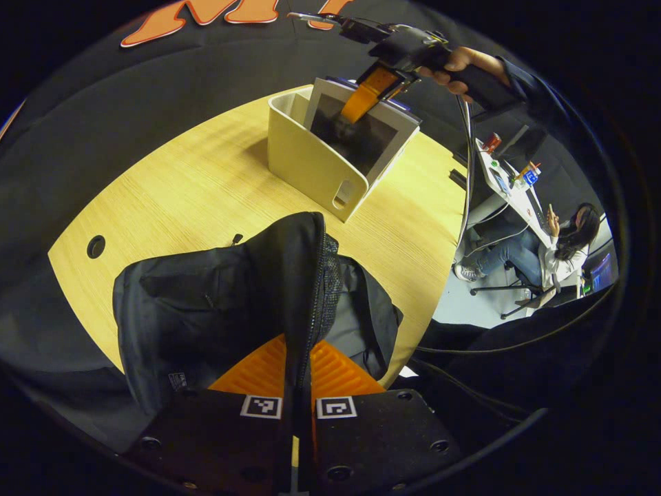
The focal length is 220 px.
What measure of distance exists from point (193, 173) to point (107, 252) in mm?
280

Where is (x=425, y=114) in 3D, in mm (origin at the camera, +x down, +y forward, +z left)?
(-806, 911, -554)

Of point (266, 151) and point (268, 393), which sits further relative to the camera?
point (266, 151)

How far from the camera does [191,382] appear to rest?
0.207m

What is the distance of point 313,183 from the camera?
0.401 metres

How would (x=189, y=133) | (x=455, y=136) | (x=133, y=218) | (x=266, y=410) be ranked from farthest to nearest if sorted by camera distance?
1. (x=455, y=136)
2. (x=189, y=133)
3. (x=133, y=218)
4. (x=266, y=410)

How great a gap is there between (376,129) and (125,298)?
451 mm

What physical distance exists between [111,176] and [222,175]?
1.003 feet

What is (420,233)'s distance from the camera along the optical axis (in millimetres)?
506

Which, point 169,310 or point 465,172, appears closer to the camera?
point 169,310

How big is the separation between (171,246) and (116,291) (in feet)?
0.491

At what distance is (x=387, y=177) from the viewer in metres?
0.554

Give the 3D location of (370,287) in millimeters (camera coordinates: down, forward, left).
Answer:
(72, 348, -67)

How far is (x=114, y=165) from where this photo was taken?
11.45 inches

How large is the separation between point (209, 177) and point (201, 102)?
27.0cm

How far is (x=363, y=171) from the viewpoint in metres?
0.334

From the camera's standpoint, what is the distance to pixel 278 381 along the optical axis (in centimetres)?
7.9

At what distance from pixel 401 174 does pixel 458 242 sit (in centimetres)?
26.5

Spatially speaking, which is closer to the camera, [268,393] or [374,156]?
[268,393]

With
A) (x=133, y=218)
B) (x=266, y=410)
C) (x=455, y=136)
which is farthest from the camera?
(x=455, y=136)

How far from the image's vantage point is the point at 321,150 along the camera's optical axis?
1.034 ft

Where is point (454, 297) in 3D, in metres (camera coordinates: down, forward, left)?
(0.423, 1.490, -0.987)

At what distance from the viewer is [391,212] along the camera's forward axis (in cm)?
50.2
